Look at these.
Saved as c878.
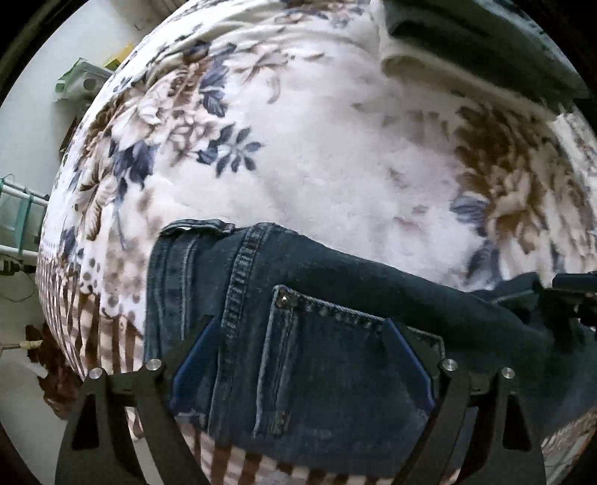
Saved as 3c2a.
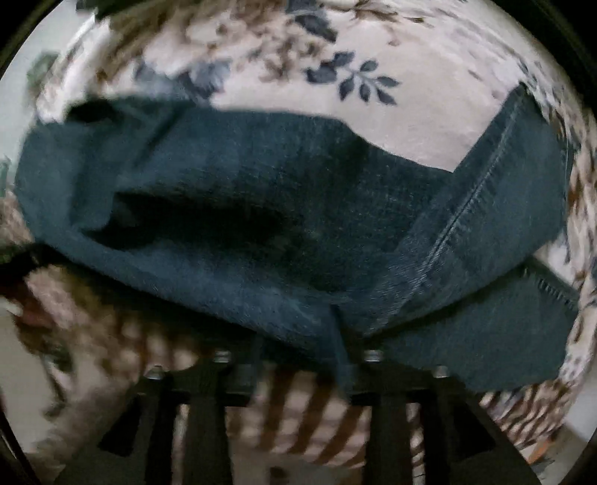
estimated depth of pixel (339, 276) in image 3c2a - 3.9 inches
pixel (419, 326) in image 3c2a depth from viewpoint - 3.9 inches
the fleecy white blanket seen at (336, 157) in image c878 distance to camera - 6.8 inches
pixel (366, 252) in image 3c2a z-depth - 3.9 inches
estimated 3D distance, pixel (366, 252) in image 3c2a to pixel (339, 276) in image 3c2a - 0.6 inches
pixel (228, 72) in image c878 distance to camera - 7.8 inches
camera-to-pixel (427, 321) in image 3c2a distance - 3.9 inches
